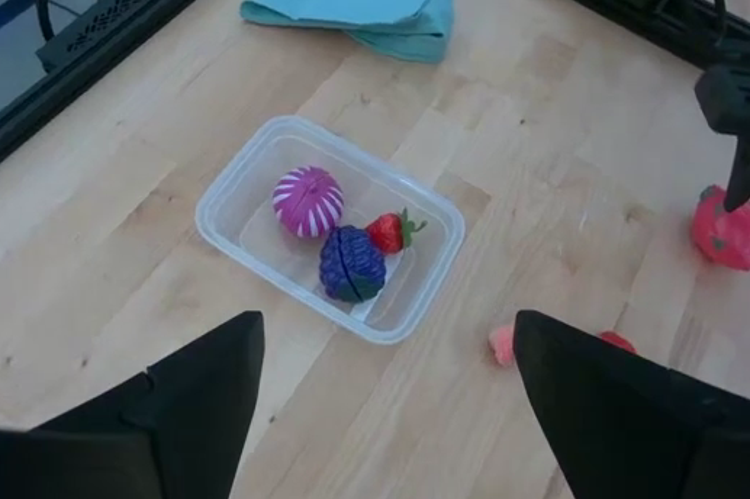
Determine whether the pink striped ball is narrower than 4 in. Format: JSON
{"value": true}
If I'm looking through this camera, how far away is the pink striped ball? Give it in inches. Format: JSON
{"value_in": 13.8}
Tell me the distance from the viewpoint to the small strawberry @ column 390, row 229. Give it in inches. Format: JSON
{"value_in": 14.2}
